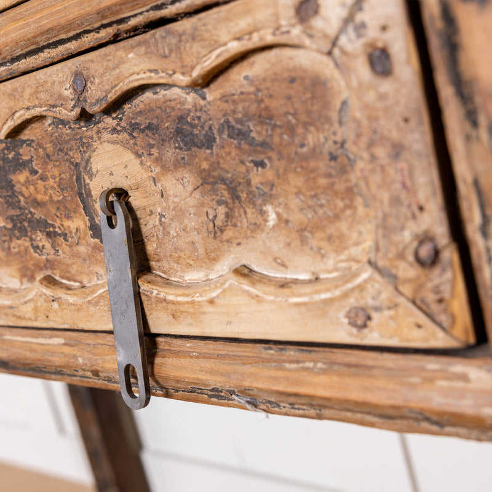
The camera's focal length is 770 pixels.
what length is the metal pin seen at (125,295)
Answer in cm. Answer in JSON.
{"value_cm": 10}
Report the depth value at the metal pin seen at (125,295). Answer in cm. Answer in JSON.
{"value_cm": 36}
